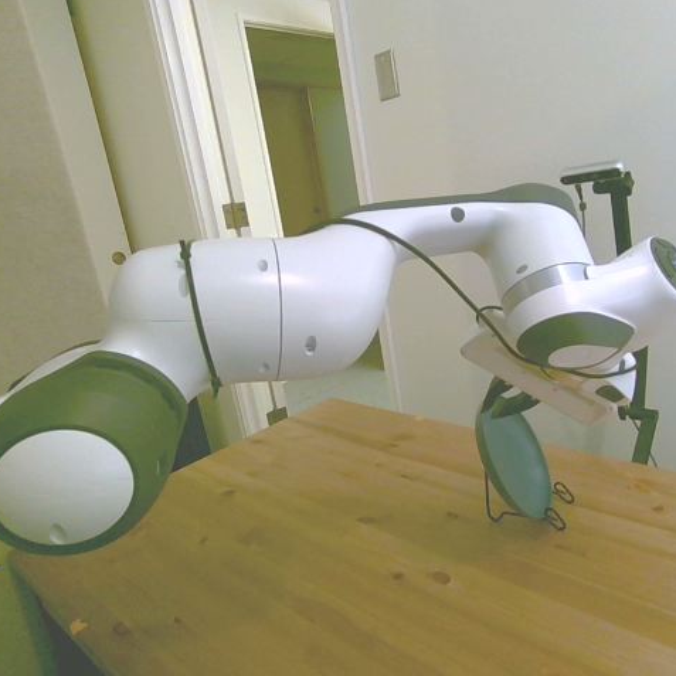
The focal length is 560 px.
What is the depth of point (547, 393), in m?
0.671
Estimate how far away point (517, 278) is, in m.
0.498
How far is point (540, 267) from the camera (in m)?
0.489
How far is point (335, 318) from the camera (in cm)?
38.5
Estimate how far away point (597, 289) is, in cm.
47.8
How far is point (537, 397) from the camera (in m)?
0.685
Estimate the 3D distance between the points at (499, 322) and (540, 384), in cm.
9.9
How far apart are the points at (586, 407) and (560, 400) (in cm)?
3.0
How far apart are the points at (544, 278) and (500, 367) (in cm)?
20.3
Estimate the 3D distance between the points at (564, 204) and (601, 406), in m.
0.253
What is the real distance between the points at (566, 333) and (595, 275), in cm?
5.9
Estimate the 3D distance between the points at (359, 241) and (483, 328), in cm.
24.9
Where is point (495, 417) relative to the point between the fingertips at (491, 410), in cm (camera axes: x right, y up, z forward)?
0.4, -0.8, -1.1
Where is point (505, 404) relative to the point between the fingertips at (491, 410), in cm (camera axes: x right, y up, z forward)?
1.6, 1.1, -2.3
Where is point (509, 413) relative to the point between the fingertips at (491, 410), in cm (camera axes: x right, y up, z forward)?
2.0, 0.0, -3.0
